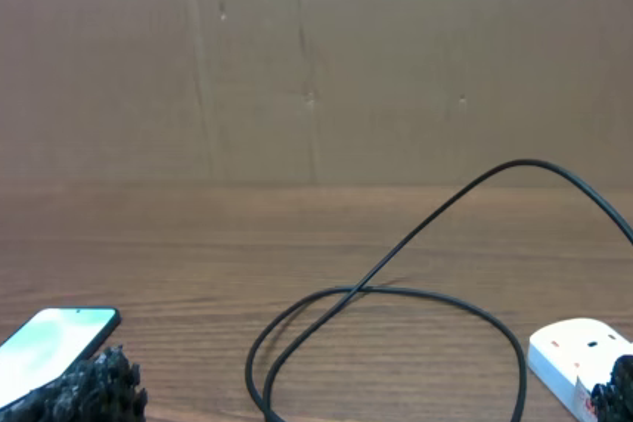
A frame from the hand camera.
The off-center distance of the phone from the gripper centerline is 26 cm to the left.
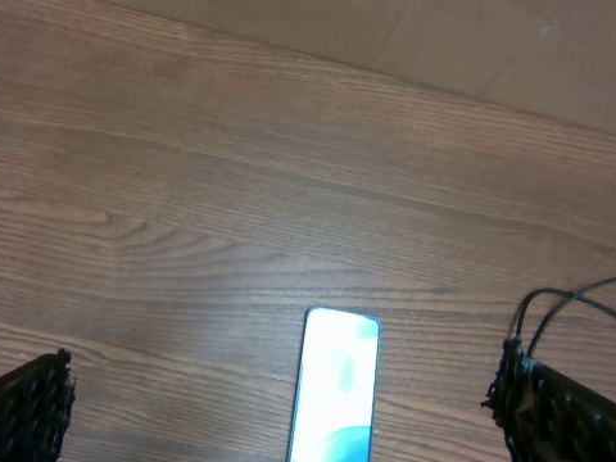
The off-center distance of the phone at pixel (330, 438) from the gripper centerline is 6 cm to the right.
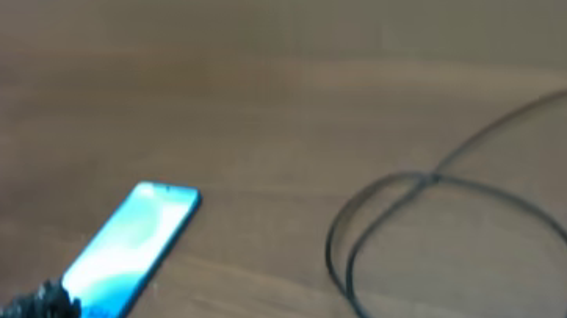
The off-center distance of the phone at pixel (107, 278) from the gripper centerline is 19 cm to the left.
